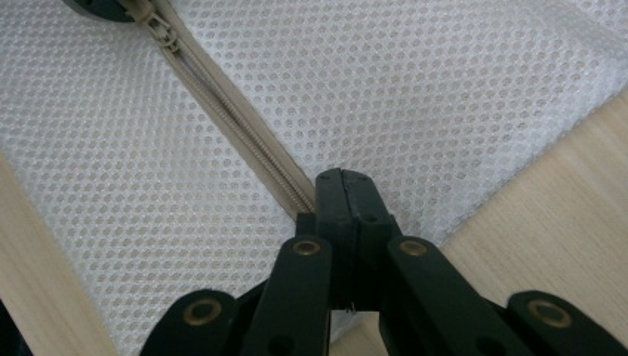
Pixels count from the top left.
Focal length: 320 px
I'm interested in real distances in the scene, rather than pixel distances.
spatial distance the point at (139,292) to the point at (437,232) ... 4.2in
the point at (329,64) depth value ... 4.8in
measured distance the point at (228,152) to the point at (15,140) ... 3.6in
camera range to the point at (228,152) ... 4.1in
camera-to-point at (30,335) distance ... 4.5in
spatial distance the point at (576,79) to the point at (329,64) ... 3.5in
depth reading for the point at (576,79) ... 4.5in
